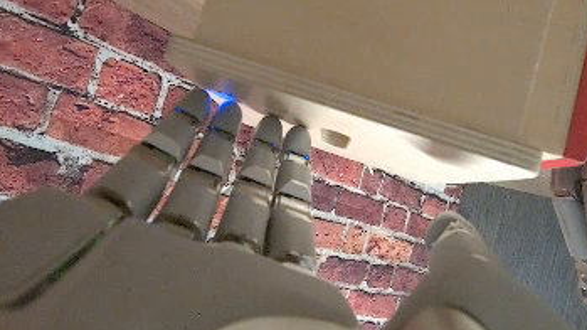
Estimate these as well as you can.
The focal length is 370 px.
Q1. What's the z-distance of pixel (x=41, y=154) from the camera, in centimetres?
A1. Its depth is about 47.2 centimetres.

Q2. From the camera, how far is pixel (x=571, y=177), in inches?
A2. It's roughly 8.7 inches from the lens.

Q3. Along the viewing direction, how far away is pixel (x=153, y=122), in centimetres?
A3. Close to 55.2 centimetres.

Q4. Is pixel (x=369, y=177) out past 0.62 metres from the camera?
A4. yes

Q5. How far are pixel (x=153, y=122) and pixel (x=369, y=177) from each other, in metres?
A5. About 0.540 metres apart.

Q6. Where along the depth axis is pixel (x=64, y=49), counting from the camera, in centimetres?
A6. Close to 46.0 centimetres.

